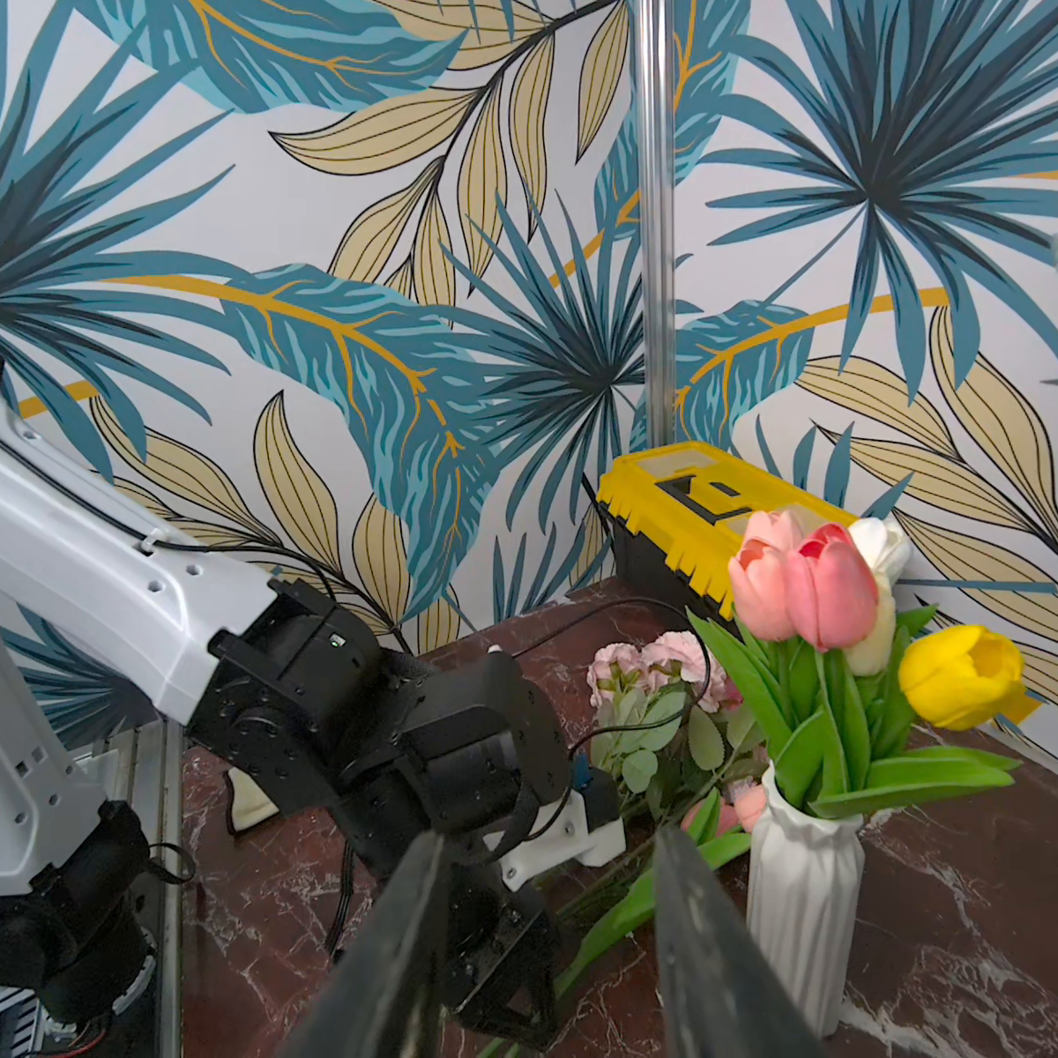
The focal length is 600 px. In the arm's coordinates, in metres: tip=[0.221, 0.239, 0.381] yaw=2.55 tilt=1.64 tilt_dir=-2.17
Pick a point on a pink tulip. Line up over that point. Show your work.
Pink tulip: pixel (829, 585)
Going straight down, the gripper lands: below the image
Error right in the image ~ 0.108 m
Error up in the image ~ 0.142 m
Image right, in the arm's axes = (cos(yaw), sin(yaw)) = (cos(2.55), sin(2.55)) = (-0.830, 0.558)
Image up, in the arm's axes = (-sin(yaw), cos(yaw)) = (-0.558, -0.830)
Move = error right * image right + error up * image up = 0.108 * (-0.830, 0.558) + 0.142 * (-0.558, -0.830) = (-0.169, -0.058) m
Target = tip + move = (0.221, 0.239) + (-0.169, -0.058) = (0.052, 0.181) m
Distance to move = sqrt((-0.169)**2 + (-0.058)**2) = 0.179 m
Already lined up (within 0.02 m)? 0.179 >= 0.02, so no
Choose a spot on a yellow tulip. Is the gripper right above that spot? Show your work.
Yellow tulip: pixel (958, 674)
Going straight down, the gripper lands: below the image
Error right in the image ~ 0.156 m
Error up in the image ~ 0.126 m
Image right, in the arm's axes = (cos(yaw), sin(yaw)) = (cos(2.55), sin(2.55)) = (-0.830, 0.558)
Image up, in the arm's axes = (-sin(yaw), cos(yaw)) = (-0.558, -0.830)
Move = error right * image right + error up * image up = 0.156 * (-0.830, 0.558) + 0.126 * (-0.558, -0.830) = (-0.200, -0.018) m
Target = tip + move = (0.221, 0.239) + (-0.200, -0.018) = (0.021, 0.221) m
Distance to move = sqrt((-0.200)**2 + (-0.018)**2) = 0.201 m
Lined up (within 0.02 m)? 0.201 >= 0.02, so no
